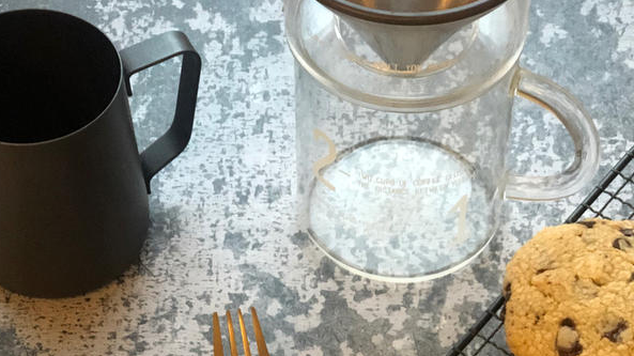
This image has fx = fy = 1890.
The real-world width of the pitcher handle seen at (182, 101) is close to 2.7 cm.
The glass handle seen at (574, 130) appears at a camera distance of 72.6 cm.
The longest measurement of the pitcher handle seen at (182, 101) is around 6.4 cm.
